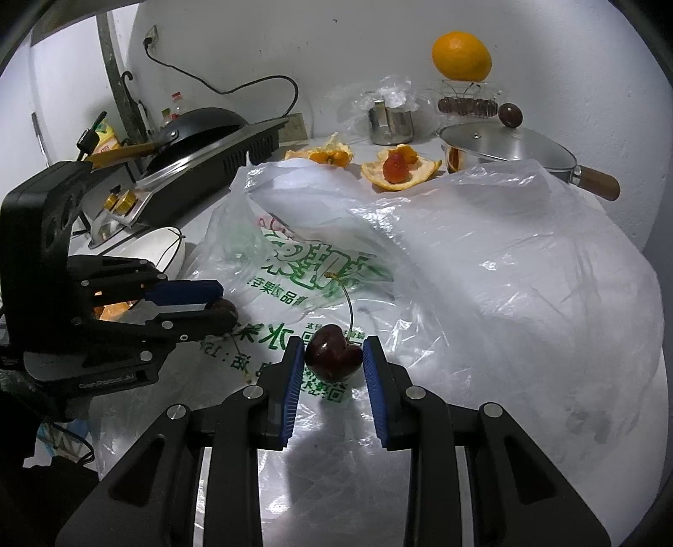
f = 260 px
est. distance the spot at pixel [417, 487] to the strawberry located at [396, 168]: 30.1 cm.
est. distance the steel cup located at [389, 122] to the black pan located at [197, 126]: 41.1 cm.
est. distance the spot at pixel [126, 279] to the lidded steel pot located at [505, 146]: 34.7 cm.
est. distance the spot at pixel [445, 367] to the spot at pixel [295, 390]: 8.2 cm.
est. distance the spot at pixel [382, 408] to the spot at pixel [355, 265]: 13.1 cm.
the black pan located at [197, 126] distance to camera: 45.0 cm.
the strawberry located at [396, 168] depth from viewpoint: 28.2 cm.
which farther the steel cup located at [389, 122] vs the lidded steel pot located at [505, 146]: The steel cup.
